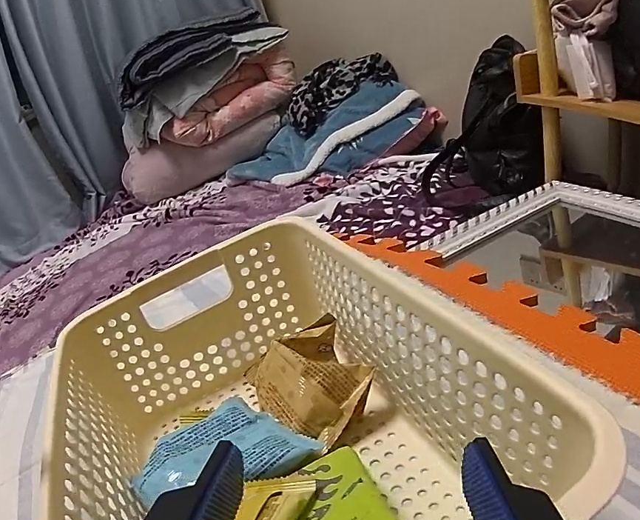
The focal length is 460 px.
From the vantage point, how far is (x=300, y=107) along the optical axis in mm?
1273

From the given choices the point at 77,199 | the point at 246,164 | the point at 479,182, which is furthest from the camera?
the point at 77,199

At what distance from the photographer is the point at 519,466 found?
0.156m

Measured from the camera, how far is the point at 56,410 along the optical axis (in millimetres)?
203

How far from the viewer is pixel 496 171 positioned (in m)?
0.782

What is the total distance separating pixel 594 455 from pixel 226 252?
0.274 m

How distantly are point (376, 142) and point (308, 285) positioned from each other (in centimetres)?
92.6

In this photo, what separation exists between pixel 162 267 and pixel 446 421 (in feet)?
2.710

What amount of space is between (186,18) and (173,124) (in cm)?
65.6

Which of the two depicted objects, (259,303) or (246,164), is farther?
(246,164)

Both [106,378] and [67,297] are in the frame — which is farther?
[67,297]

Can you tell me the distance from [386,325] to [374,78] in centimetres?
120.6

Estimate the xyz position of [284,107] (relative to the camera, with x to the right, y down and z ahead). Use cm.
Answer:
(-11.9, -49.9, 143.0)

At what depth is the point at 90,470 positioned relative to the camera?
19.7 cm

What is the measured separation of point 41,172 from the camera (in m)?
1.354

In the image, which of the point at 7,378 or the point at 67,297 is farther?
the point at 67,297

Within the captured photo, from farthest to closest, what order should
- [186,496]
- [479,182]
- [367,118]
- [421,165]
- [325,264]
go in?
1. [367,118]
2. [421,165]
3. [479,182]
4. [325,264]
5. [186,496]

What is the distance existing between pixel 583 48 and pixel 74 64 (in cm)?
158.8

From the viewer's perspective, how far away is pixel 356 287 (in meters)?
0.257

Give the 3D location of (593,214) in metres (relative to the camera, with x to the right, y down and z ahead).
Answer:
(0.331, -0.067, 0.485)

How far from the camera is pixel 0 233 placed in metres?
1.371

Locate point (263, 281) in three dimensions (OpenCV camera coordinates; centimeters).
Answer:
(-4.2, 1.5, 34.1)

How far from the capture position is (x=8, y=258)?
137.6 cm
